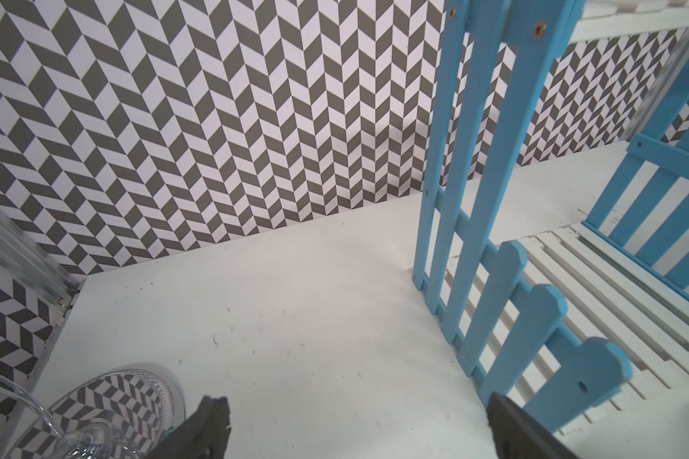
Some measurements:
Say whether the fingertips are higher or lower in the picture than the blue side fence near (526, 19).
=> The fingertips are lower in the picture.
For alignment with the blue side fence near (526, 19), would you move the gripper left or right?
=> Right for the blue side fence near (526, 19).
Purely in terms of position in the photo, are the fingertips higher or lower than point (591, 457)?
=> The fingertips are higher in the photo.
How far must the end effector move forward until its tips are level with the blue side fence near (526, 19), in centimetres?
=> 11.5cm forward.
